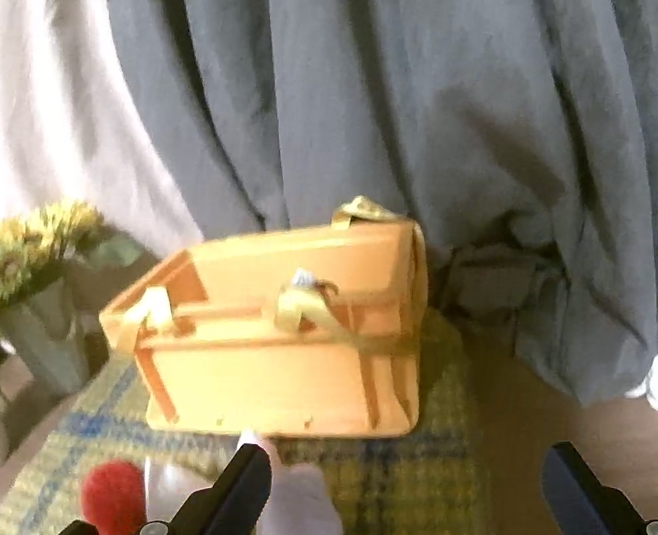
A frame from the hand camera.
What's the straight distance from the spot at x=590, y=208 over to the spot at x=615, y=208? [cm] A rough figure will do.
The 3D distance between the spot at x=590, y=208 and the spot at x=615, y=208 comes to 6 cm.
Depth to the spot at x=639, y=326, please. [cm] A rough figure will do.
The spot at x=639, y=326 appears at a camera distance of 26 cm.
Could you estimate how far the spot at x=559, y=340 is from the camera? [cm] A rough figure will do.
The distance from the camera to the spot at x=559, y=340 is 38 cm.
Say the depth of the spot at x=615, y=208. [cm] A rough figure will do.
The distance from the camera to the spot at x=615, y=208 is 25 cm.
